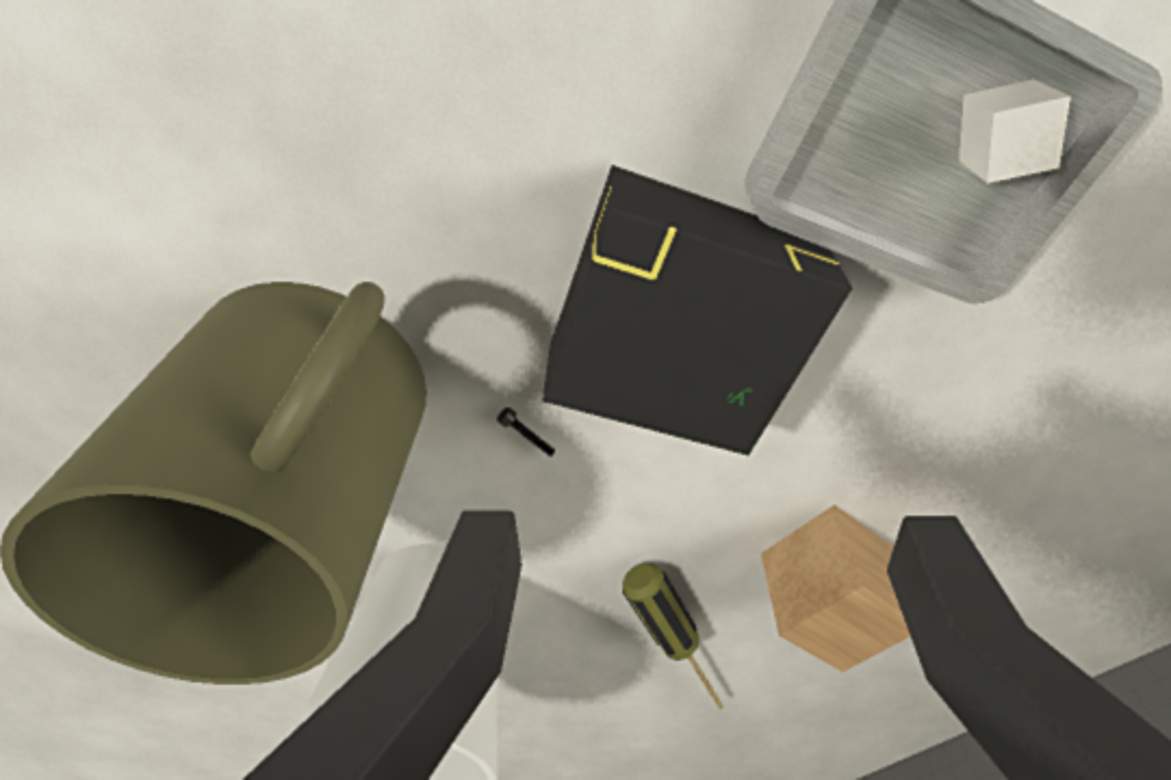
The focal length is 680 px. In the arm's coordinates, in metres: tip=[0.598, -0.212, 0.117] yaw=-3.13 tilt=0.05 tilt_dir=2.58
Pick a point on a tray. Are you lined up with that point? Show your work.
Tray: at (907, 137)
Going straight down, the gripper lands at: (665, 262)
Offset right in the image: about 0.075 m
Offset up in the image: about 0.023 m
Image right, in the arm's axes = (cos(yaw), sin(yaw)) = (cos(-3.13), sin(-3.13)) = (-1.000, -0.012)
Image up, in the arm's axes = (-sin(yaw), cos(yaw)) = (0.012, -1.000)
Move = offset right * image right + offset up * image up = 0.075 * (-1.000, -0.012) + 0.023 * (0.012, -1.000) = (-0.075, -0.024) m
New position = tip + move = (0.598, -0.212) + (-0.075, -0.024) = (0.523, -0.236) m
Length of the move = sqrt((-0.075)^2 + (-0.024)^2) = 0.079 m
Lined up (within 0.02 m)? 0.079 >= 0.02, so no
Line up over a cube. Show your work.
Cube: at (1013, 131)
Going straight down, the gripper lands at: (665, 262)
Offset right in the image: about 0.095 m
Offset up in the image: about 0.031 m
Image right, in the arm's axes = (cos(yaw), sin(yaw)) = (cos(-3.13), sin(-3.13)) = (-1.000, -0.012)
Image up, in the arm's axes = (-sin(yaw), cos(yaw)) = (0.012, -1.000)
Move = offset right * image right + offset up * image up = 0.095 * (-1.000, -0.012) + 0.031 * (0.012, -1.000) = (-0.095, -0.032) m
New position = tip + move = (0.598, -0.212) + (-0.095, -0.032) = (0.503, -0.244) m
Length of the move = sqrt((-0.095)^2 + (-0.032)^2) = 0.100 m
Lined up before the move (within 0.02 m)? 0.100 >= 0.02, so no
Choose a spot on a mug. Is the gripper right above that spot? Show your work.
Mug: at (204, 449)
Going straight down, the gripper lands at: (665, 262)
Offset right in the image: about -0.116 m
Offset up in the image: about -0.026 m
Image right, in the arm's axes = (cos(yaw), sin(yaw)) = (cos(-3.13), sin(-3.13)) = (-1.000, -0.012)
Image up, in the arm's axes = (-sin(yaw), cos(yaw)) = (0.012, -1.000)
Move = offset right * image right + offset up * image up = -0.116 * (-1.000, -0.012) + (-0.026) * (0.012, -1.000) = (0.116, 0.027) m
New position = tip + move = (0.598, -0.212) + (0.116, 0.027) = (0.714, -0.185) m
Length of the move = sqrt(0.116^2 + 0.027^2) = 0.119 m
Lined up (within 0.02 m)? 0.119 >= 0.02, so no
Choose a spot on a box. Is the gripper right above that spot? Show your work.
Box: at (688, 315)
Going straight down, the gripper lands at: (665, 262)
Offset right in the image: about 0.008 m
Offset up in the image: about -0.018 m
Image right, in the arm's axes = (cos(yaw), sin(yaw)) = (cos(-3.13), sin(-3.13)) = (-1.000, -0.012)
Image up, in the arm's axes = (-sin(yaw), cos(yaw)) = (0.012, -1.000)
Move = offset right * image right + offset up * image up = 0.008 * (-1.000, -0.012) + (-0.018) * (0.012, -1.000) = (-0.008, 0.018) m
New position = tip + move = (0.598, -0.212) + (-0.008, 0.018) = (0.590, -0.194) m
Length of the move = sqrt((-0.008)^2 + 0.018^2) = 0.01970 m
Lined up (within 0.02 m)? 0.01970 < 0.02, so yes
